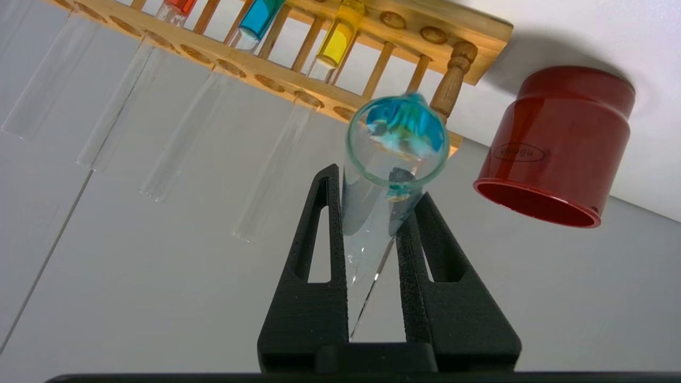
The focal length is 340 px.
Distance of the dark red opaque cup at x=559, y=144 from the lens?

21.0 cm, roughly.

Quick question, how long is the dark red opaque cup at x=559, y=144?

11.4 cm end to end.

